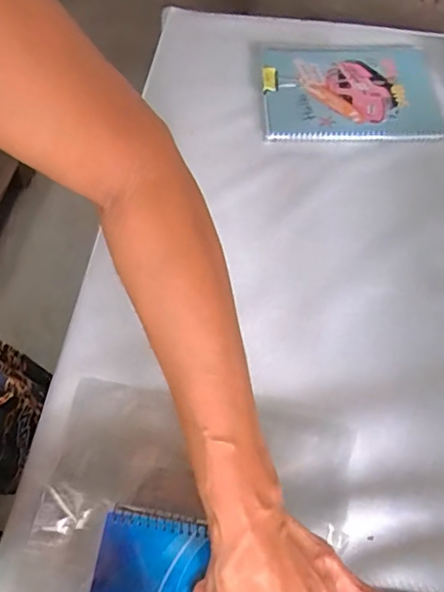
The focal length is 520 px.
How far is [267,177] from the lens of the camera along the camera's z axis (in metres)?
0.623

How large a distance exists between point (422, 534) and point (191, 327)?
304mm

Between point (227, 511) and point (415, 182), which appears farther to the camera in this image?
point (415, 182)

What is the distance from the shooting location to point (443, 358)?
50.3cm

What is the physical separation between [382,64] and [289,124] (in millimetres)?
165

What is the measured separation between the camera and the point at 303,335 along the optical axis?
0.514 m

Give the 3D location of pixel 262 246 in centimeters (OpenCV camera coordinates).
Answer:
(4.4, -5.3, 55.7)

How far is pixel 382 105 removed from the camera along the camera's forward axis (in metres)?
0.659

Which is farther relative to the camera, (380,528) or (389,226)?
(389,226)

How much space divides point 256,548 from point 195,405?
0.300 ft

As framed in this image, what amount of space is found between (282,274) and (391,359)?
0.136 meters

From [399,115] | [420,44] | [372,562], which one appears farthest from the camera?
[420,44]

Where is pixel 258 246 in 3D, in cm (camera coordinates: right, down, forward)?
(3.9, -5.3, 55.6)

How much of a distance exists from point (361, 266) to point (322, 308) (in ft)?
0.227

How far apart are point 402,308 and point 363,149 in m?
0.221

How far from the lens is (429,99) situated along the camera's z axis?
0.673 meters

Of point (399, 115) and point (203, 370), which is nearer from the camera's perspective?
point (203, 370)

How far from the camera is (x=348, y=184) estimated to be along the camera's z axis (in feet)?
2.023

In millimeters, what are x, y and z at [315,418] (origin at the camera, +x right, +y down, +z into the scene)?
(85, 113, 478)

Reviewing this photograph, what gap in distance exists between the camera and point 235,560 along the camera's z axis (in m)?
0.301

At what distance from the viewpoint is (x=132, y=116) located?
28.3cm

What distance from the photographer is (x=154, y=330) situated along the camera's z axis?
30.5 centimetres

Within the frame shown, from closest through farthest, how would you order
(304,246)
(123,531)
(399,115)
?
(123,531), (304,246), (399,115)
